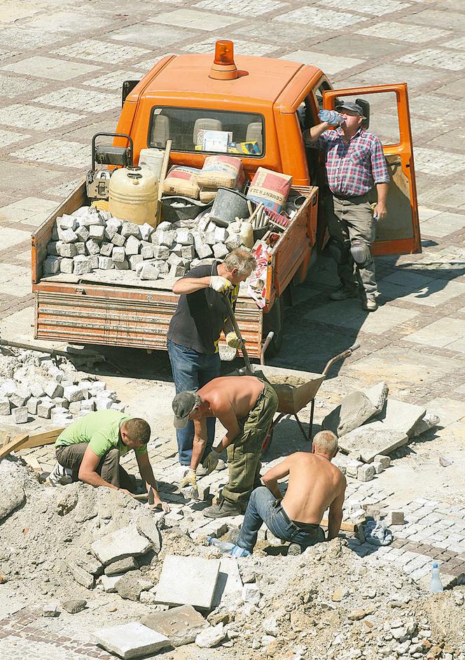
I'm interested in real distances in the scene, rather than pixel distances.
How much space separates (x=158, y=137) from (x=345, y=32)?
23.1 metres

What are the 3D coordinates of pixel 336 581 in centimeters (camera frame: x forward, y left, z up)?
(1430, -65, -157)

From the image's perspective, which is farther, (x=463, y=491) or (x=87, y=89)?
(x=87, y=89)

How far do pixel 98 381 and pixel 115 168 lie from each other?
4.00 m

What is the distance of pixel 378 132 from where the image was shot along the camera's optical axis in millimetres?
36719

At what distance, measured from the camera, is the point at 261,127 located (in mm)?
23953

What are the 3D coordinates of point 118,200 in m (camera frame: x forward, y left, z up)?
(22.86, 1.15, 1.30)

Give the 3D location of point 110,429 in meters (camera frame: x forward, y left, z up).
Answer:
(16.84, 0.90, -0.73)

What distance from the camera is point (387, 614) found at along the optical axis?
1383 cm

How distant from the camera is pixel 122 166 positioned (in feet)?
80.1

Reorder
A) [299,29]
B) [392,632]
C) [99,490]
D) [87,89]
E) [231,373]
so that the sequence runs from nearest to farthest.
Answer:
[392,632], [99,490], [231,373], [87,89], [299,29]

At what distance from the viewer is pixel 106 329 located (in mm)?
21219

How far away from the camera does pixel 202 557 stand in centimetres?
1555

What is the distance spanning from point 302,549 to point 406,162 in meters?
11.0

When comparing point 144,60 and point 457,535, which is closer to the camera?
point 457,535

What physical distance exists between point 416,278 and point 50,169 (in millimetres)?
7778

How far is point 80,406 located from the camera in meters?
20.4

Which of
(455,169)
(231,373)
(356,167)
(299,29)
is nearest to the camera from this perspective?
(231,373)

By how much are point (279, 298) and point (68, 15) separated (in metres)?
27.2

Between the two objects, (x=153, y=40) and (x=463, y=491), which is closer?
(x=463, y=491)

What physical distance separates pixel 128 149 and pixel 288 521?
9.82 metres

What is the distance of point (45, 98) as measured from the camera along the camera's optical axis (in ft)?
128

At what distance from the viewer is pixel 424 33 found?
47437mm
